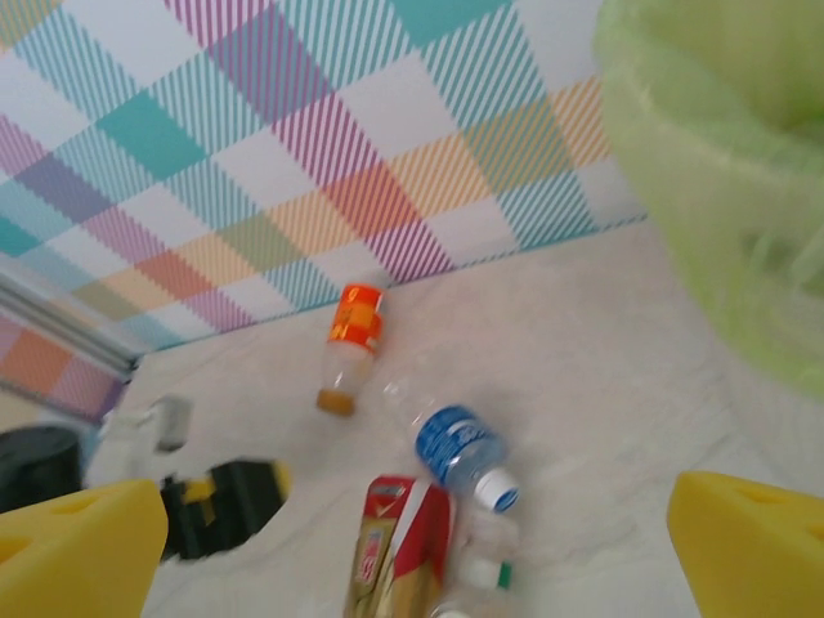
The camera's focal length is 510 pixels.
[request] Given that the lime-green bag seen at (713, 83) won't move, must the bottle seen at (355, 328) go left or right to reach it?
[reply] right
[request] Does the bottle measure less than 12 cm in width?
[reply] yes
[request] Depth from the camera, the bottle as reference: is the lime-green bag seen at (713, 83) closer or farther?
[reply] closer
